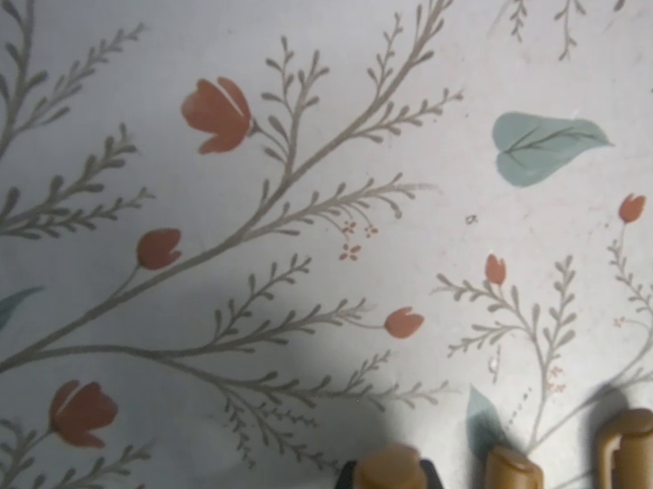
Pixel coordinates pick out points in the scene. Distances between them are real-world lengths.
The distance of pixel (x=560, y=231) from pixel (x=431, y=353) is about 46 mm.
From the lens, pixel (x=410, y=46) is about 94 mm away.
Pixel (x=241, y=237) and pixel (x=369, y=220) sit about 31 mm from each other.
